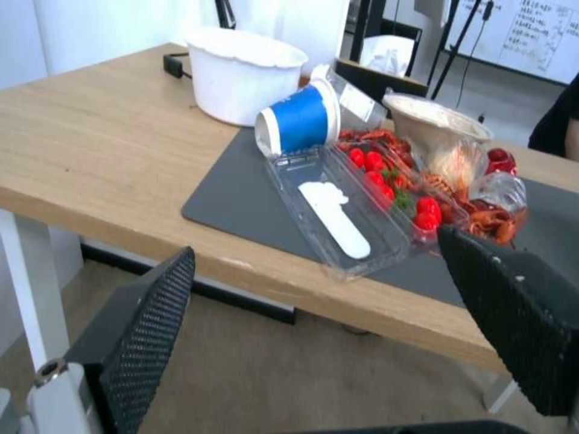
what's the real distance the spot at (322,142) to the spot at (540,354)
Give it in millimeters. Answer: Approximately 381 millimetres.
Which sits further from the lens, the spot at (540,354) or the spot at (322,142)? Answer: The spot at (322,142).
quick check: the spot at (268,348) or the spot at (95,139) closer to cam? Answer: The spot at (95,139).
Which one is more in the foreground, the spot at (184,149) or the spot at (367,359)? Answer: The spot at (184,149).
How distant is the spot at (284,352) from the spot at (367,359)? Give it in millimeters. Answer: Approximately 327 millimetres.
